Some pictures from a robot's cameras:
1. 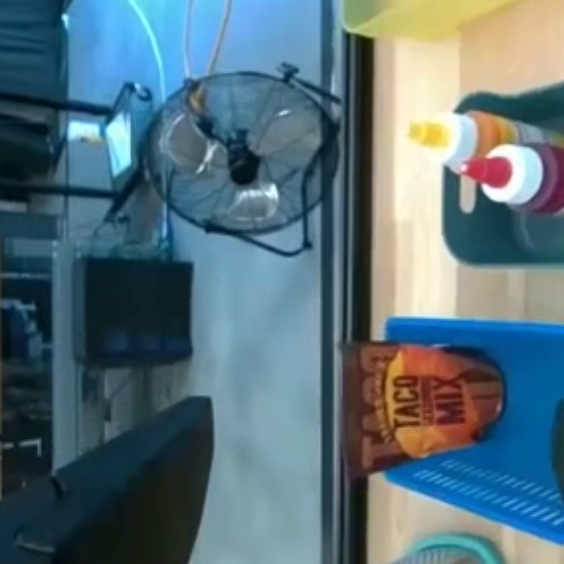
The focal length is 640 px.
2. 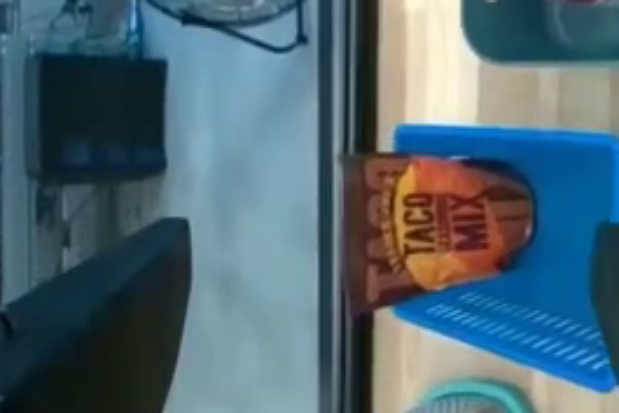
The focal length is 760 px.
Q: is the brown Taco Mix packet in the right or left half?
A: right
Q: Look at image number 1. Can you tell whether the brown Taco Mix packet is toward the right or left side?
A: right
